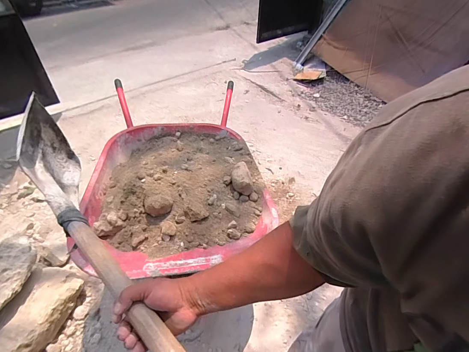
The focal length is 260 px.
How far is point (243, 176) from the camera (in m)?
0.959
